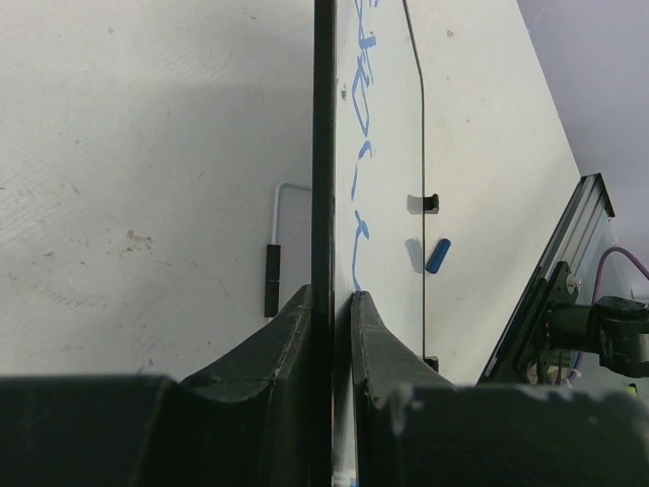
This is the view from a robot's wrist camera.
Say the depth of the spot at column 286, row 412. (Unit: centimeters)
7.9 cm

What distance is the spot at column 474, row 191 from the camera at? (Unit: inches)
19.4 in

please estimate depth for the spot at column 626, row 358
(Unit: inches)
18.5 in

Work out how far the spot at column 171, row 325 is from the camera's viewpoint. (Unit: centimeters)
28.2 cm

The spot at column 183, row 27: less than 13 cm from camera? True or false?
False

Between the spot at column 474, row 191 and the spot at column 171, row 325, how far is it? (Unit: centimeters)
35.9 cm

